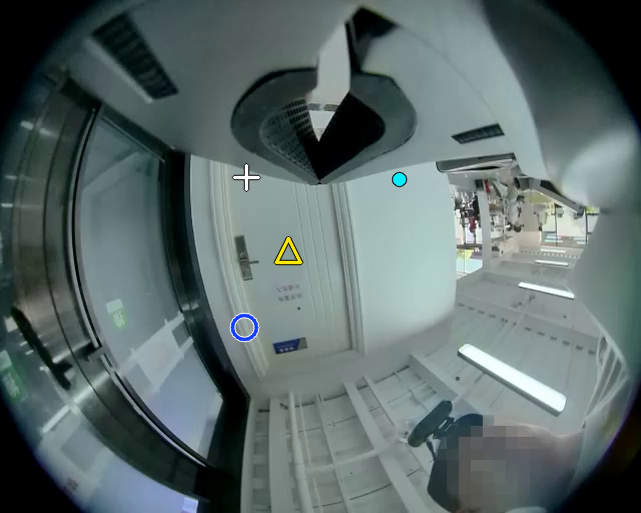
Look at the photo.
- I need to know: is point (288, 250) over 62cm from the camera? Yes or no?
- yes
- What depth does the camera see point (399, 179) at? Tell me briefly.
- Close to 123.4cm.
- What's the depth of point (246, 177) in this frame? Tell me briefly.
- 98.9cm from the camera.
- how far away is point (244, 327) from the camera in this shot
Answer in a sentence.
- The camera is 105.7cm from point (244, 327).
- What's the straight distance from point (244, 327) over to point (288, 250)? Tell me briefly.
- Best guess: 69.3cm.
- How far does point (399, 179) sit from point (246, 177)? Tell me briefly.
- 131.6cm or so.
